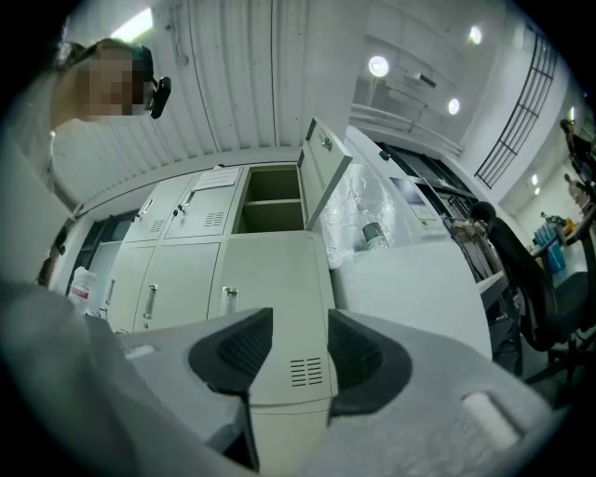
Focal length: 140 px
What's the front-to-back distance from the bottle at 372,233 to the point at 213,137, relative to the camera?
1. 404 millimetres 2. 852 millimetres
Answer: 2
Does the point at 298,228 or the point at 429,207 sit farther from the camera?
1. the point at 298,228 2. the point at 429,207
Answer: 2
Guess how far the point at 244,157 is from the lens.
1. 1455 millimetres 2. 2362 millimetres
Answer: 1
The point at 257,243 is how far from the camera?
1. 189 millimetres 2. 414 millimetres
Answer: 2
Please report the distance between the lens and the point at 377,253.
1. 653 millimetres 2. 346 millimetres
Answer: 2
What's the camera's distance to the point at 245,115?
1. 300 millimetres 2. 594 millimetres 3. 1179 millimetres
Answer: 3
